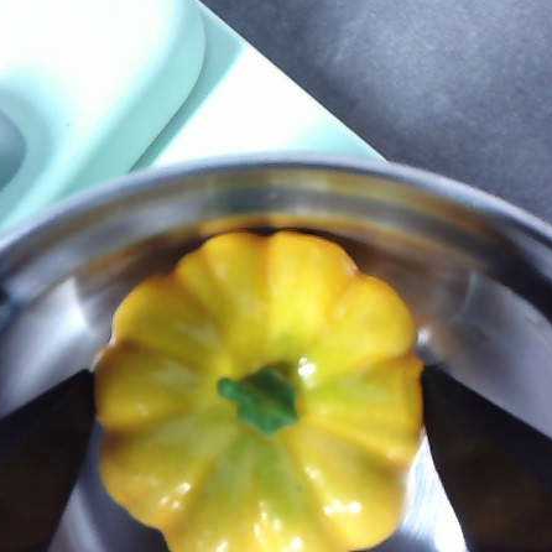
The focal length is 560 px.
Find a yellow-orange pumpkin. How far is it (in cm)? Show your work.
Location: (260, 391)
Opposite edges: (97, 391), (420, 391)
Size in pixels = 420 - 97 = 323 px
True size: about 6.2 cm
Depth = focal length * true size / size in pixels = 560 * 6.2 / 323 = 10.7 cm
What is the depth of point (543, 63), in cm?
22.3
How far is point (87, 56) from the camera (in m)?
0.135
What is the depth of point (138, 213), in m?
0.117
